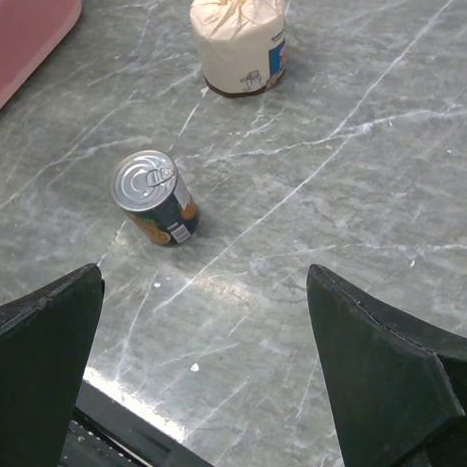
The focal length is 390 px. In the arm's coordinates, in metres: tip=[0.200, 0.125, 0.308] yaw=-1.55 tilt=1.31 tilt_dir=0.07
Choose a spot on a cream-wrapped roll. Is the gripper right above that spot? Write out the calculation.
Cream-wrapped roll: pixel (236, 22)
Spot straight below the gripper: (270, 357)
Error right in the image ≈ -0.009 m
Error up in the image ≈ 0.359 m
Image right, in the arm's axes = (cos(yaw), sin(yaw)) = (cos(-1.55), sin(-1.55)) = (0.021, -1.000)
Image up, in the arm's axes = (-sin(yaw), cos(yaw)) = (1.000, 0.021)
Move = error right * image right + error up * image up = -0.009 * (0.021, -1.000) + 0.359 * (1.000, 0.021) = (0.359, 0.017) m
New position = tip + move = (0.200, 0.125) + (0.359, 0.017) = (0.559, 0.142) m
Length of the move = sqrt(0.359^2 + 0.017^2) = 0.359 m
Lined up (within 0.02 m)? 0.359 >= 0.02, so no
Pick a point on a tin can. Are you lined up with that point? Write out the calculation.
Tin can: pixel (151, 192)
Spot straight below the gripper: (270, 357)
Error right in the image ≈ -0.104 m
Error up in the image ≈ 0.152 m
Image right, in the arm's axes = (cos(yaw), sin(yaw)) = (cos(-1.55), sin(-1.55)) = (0.021, -1.000)
Image up, in the arm's axes = (-sin(yaw), cos(yaw)) = (1.000, 0.021)
Move = error right * image right + error up * image up = -0.104 * (0.021, -1.000) + 0.152 * (1.000, 0.021) = (0.150, 0.107) m
New position = tip + move = (0.200, 0.125) + (0.150, 0.107) = (0.350, 0.232) m
Length of the move = sqrt(0.150^2 + 0.107^2) = 0.184 m
Lined up (within 0.02 m)? 0.184 >= 0.02, so no
